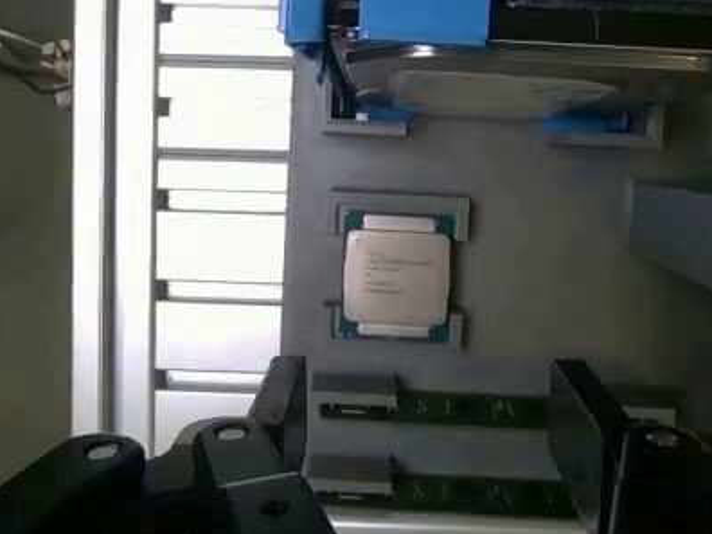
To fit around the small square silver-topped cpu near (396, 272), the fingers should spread 0.04 m.
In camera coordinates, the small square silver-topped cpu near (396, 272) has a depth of 0.28 m.
